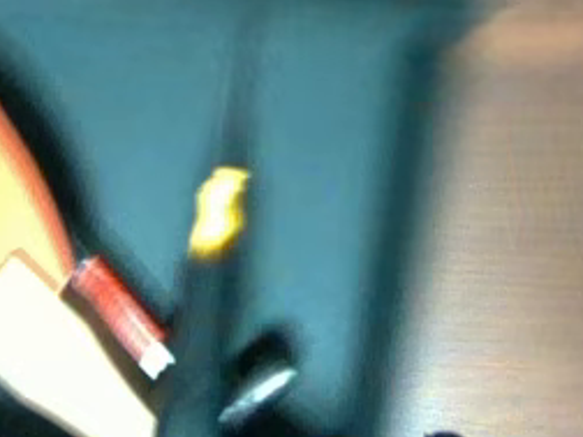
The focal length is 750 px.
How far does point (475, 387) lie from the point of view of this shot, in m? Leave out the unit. 0.268
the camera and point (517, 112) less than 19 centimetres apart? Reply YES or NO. NO
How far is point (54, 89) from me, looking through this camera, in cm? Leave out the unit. 23.4
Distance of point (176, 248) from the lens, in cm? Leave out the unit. 24.9
